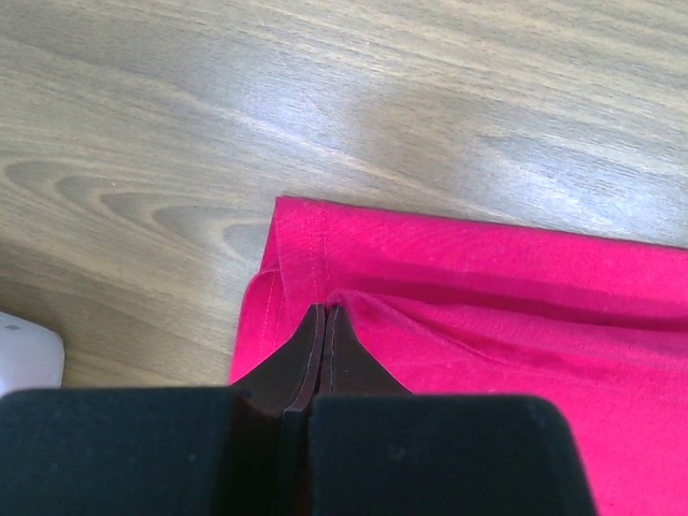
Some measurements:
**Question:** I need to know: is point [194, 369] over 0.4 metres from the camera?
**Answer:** nope

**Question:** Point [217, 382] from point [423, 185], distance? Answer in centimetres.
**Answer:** approx 15.1 centimetres

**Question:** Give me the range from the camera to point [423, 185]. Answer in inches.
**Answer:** 7.6 inches, roughly.

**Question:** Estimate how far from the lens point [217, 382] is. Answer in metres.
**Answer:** 0.230 metres or so.

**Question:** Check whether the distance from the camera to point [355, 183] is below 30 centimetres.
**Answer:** yep

